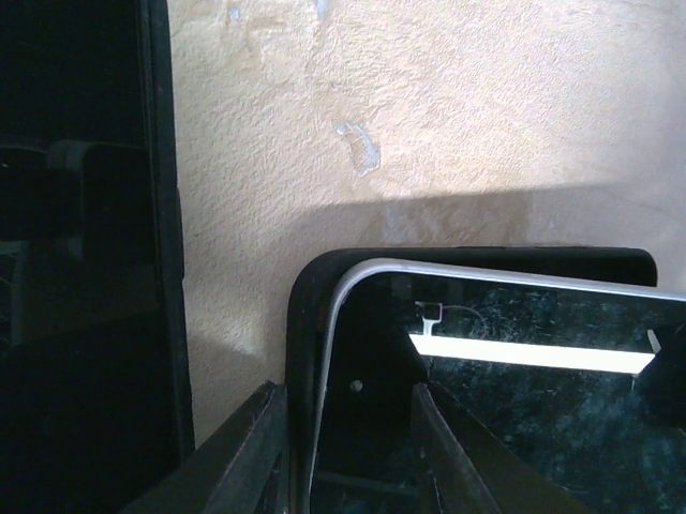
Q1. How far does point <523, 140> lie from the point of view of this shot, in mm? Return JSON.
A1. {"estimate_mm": 136}

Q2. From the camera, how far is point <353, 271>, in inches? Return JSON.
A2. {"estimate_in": 3.5}

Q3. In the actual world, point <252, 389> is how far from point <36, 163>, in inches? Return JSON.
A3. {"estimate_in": 2.4}

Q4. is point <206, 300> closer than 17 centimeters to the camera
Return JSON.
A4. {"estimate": true}

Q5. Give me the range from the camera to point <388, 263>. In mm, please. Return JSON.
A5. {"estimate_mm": 90}

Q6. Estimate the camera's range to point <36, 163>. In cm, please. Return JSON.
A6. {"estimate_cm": 6.5}

